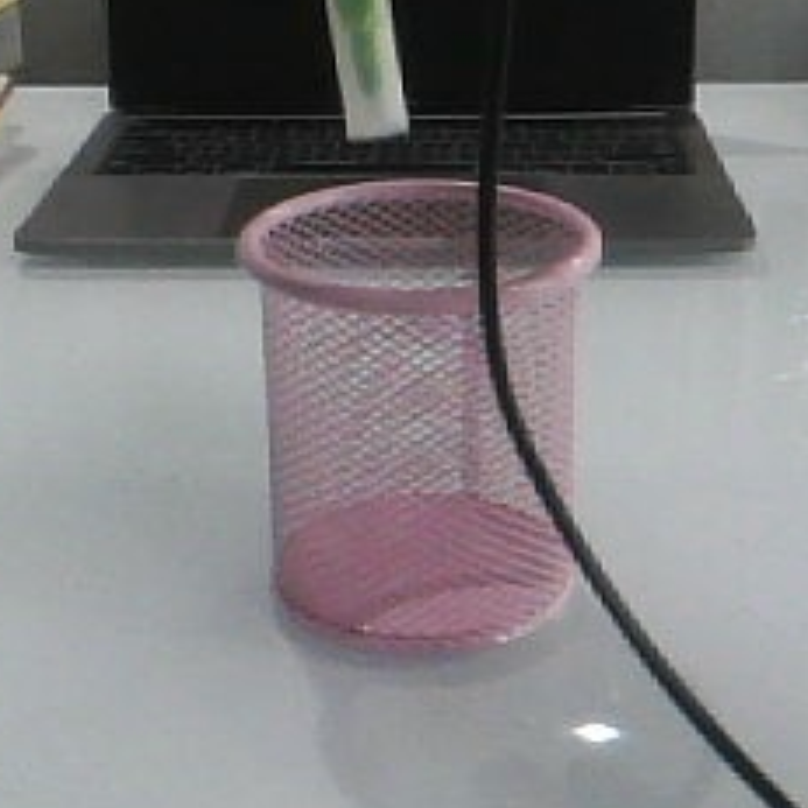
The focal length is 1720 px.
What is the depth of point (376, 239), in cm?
46.6
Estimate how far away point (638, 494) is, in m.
0.52
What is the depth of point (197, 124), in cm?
87.9
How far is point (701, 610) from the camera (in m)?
0.46
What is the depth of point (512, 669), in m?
0.43
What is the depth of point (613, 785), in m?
0.39
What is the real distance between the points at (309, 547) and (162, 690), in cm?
5.0
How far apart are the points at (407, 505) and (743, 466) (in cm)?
16.1
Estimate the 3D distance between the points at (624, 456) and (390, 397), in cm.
16.0
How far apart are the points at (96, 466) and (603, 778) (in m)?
0.22
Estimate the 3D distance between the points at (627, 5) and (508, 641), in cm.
51.9
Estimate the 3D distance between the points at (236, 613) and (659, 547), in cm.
12.2
